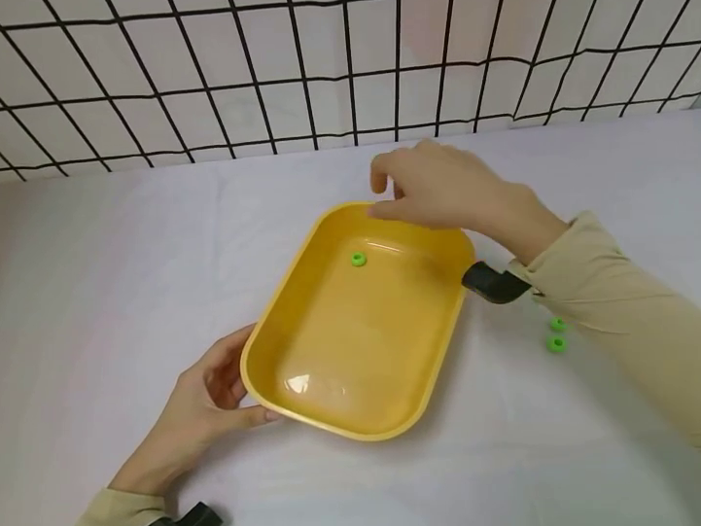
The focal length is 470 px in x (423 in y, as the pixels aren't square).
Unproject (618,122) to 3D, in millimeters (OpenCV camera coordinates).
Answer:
(353, -205, 608)

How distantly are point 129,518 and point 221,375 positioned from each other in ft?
0.436

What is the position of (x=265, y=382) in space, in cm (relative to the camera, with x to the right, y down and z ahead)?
(-7.9, 12.3, 43.5)

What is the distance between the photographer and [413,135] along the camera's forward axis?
23.79 inches

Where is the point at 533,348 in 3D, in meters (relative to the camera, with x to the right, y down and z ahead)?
(0.181, 0.093, 0.453)

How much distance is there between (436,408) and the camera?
430 millimetres

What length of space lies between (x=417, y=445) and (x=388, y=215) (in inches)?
9.14

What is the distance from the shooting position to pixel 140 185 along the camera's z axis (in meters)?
0.597

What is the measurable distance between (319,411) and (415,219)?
0.217 metres

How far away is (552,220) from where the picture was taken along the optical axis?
30.7 cm

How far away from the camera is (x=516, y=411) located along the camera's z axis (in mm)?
433

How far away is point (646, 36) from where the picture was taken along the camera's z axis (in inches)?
20.17

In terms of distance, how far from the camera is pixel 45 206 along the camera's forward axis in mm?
584

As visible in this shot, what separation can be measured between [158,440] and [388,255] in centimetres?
29.2

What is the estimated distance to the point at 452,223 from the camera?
1.026 ft

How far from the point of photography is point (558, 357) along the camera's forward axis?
44.8cm

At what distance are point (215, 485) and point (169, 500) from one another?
3.9cm

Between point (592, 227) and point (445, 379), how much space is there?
21.9 centimetres
